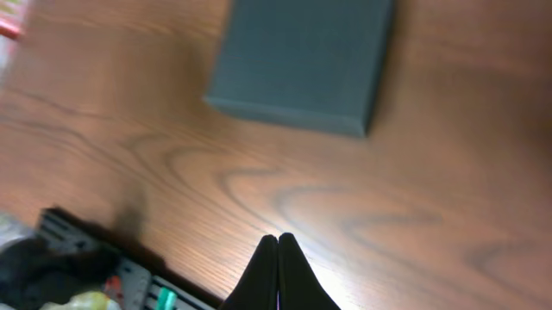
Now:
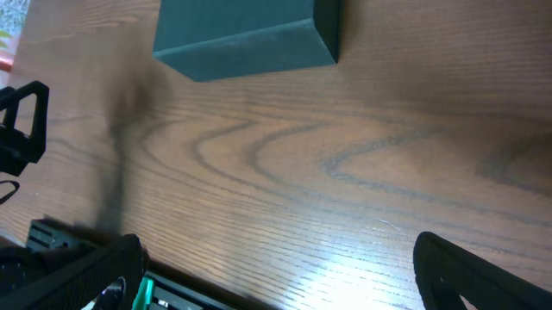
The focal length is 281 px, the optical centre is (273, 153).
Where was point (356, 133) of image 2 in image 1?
[373, 204]
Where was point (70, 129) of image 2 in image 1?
[88, 125]
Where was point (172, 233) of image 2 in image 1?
[192, 252]
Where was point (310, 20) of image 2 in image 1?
[358, 121]
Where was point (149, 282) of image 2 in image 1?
[171, 294]
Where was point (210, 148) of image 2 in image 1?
[238, 183]
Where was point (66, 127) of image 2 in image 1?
[84, 122]
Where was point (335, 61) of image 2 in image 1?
[365, 136]
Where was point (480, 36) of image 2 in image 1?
[486, 152]
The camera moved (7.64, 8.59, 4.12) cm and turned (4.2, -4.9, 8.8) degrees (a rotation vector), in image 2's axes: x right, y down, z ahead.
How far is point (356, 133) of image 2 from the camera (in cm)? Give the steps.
In image 1: (373, 204)
Lens distortion: small
Without the rotation = (373, 204) rotated by (-4.2, 4.9, -8.8) degrees = (411, 209)
Disparity in y = 209 - 133 = 76 px
Pixels from centre = 209 - 153 = 56 px
Depth = (focal length * move down - pixels from centre * move ahead) / disparity = (281 * 8.59 - 56 * 4.12) / 76 = (2413.79 - 230.72) / 76 = 2183.07 / 76 = 28.7 cm
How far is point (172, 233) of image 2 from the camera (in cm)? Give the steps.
In image 1: (192, 252)
Lens distortion: small
Without the rotation = (192, 252) rotated by (-4.2, 4.9, -8.8) degrees = (233, 283)
Disparity in x = 233 - 172 = 61 px
Pixels from centre = 233 - 273 = -40 px
Depth = (focal length * move right - pixels from centre * move ahead) / disparity = (281 * 7.64 - (-40) * 4.12) / 61 = (2146.84 - (-164.8)) / 61 = 2311.64 / 61 = 37.9 cm
